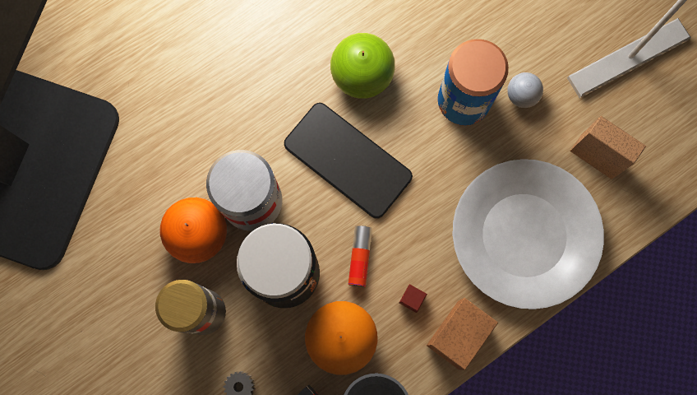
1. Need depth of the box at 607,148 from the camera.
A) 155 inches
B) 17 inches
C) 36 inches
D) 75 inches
C
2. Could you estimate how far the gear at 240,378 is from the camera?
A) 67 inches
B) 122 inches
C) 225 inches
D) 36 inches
D
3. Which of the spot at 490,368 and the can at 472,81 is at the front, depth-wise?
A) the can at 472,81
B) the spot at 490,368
A
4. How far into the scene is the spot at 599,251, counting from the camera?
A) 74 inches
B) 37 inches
B
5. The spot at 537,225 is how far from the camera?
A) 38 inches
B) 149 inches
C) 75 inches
A
